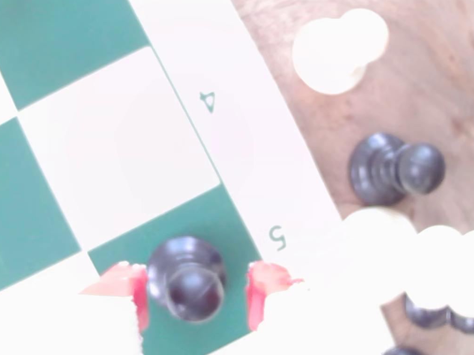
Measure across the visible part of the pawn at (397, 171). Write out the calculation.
Real size: about 1.6 cm
Edge pixels: (397, 137), (397, 202)
Size in pixels = 202 - 137 = 65 px
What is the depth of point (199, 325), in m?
0.138
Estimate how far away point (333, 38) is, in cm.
12.8
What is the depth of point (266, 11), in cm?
14.3
